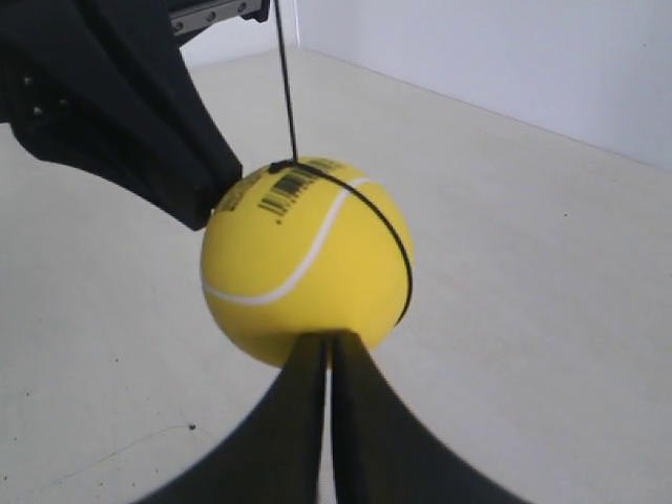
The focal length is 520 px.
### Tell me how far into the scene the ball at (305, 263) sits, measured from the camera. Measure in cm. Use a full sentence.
Judging by eye, the ball at (305, 263) is 10.9 centimetres from the camera.

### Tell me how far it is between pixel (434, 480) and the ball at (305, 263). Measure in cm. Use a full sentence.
The direct distance between pixel (434, 480) and the ball at (305, 263) works out to 5.4 centimetres.

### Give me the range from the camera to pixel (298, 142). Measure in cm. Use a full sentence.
Looking through the camera, pixel (298, 142) is about 61.2 centimetres away.

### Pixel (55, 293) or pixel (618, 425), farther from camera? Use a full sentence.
Between pixel (55, 293) and pixel (618, 425), the more distant from the lens is pixel (55, 293).

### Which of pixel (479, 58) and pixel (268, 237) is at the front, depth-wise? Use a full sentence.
Of pixel (268, 237) and pixel (479, 58), the one nearer the lens is pixel (268, 237).

